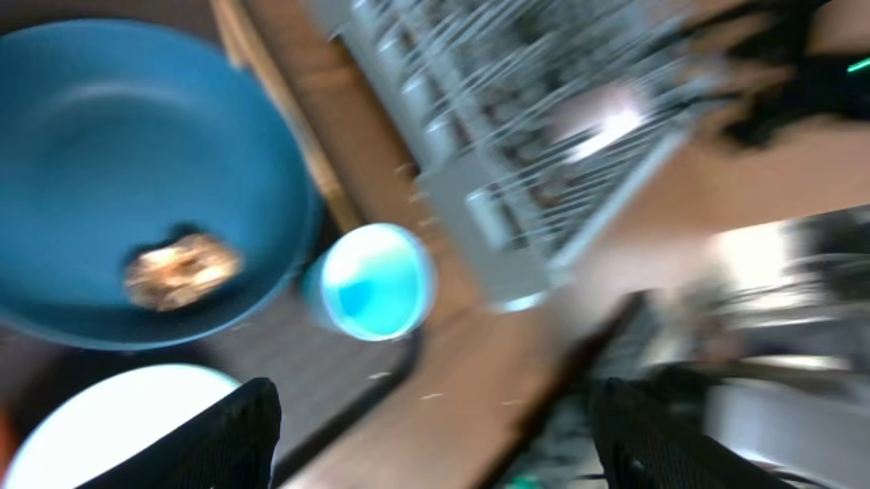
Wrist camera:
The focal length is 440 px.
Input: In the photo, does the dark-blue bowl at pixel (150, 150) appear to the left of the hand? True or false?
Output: true
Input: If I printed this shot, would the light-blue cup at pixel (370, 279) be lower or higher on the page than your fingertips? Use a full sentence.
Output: The light-blue cup at pixel (370, 279) is higher in the shot.
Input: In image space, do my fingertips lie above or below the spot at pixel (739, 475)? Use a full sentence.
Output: The fingertips appear above the spot at pixel (739, 475) in the frame.
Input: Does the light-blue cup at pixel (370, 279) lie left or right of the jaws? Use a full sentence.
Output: Aligning the TCP with the light-blue cup at pixel (370, 279) requires a shift to the left.
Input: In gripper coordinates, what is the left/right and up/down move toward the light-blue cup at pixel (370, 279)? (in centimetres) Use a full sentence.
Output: Aligning the claw with the light-blue cup at pixel (370, 279) in the tool frame takes 5.3 cm to the left and 10.6 cm down.
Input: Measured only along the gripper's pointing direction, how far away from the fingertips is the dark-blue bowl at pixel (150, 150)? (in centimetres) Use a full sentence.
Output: The forward offset of the dark-blue bowl at pixel (150, 150) from the gripper's fingertips along the tool axis is 23.6 cm.
